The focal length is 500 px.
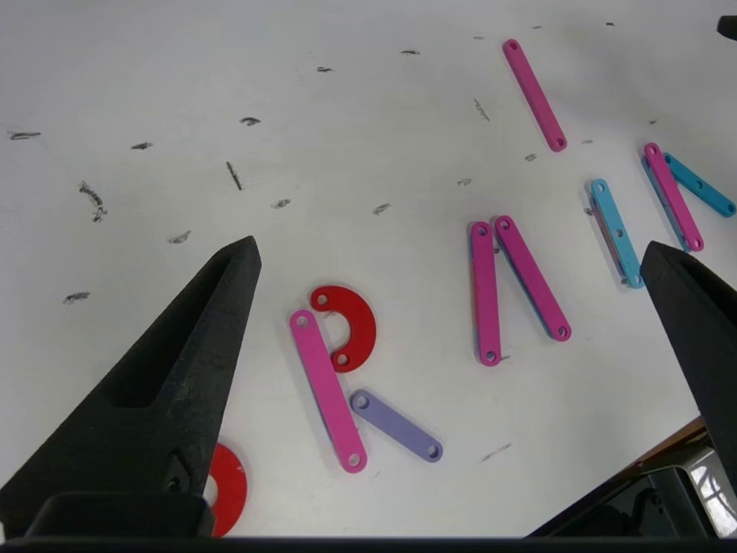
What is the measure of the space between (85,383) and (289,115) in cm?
25.9

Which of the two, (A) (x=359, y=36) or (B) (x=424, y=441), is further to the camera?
(A) (x=359, y=36)

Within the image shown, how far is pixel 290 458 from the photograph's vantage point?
379 millimetres

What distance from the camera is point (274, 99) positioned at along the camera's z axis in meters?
0.434

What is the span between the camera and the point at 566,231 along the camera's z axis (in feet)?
1.580

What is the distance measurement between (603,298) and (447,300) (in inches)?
6.74

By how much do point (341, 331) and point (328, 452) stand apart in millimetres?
93

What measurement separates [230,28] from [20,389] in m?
0.323

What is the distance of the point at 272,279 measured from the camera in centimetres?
40.2

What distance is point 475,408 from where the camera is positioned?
1.383ft

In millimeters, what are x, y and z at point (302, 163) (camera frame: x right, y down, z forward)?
(-55, -96, 428)

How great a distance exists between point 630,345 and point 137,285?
0.447 meters

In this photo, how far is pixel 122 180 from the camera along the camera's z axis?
39.1cm

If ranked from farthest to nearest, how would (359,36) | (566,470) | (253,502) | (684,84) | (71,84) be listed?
(684,84)
(359,36)
(566,470)
(71,84)
(253,502)

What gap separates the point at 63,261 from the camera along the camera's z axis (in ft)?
1.212

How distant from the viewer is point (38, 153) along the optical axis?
0.381 m

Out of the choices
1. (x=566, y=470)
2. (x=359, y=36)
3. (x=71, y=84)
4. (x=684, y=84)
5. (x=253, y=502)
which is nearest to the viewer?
(x=253, y=502)

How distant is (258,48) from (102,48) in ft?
0.394

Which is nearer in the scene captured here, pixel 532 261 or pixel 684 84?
pixel 532 261

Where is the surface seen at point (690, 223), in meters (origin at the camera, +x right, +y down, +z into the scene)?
(0.355, -0.058, 0.513)

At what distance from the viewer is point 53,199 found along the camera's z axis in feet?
1.236

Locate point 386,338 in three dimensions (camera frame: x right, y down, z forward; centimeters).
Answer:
(1.6, 5.1, 41.5)

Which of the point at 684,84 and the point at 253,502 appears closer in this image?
the point at 253,502
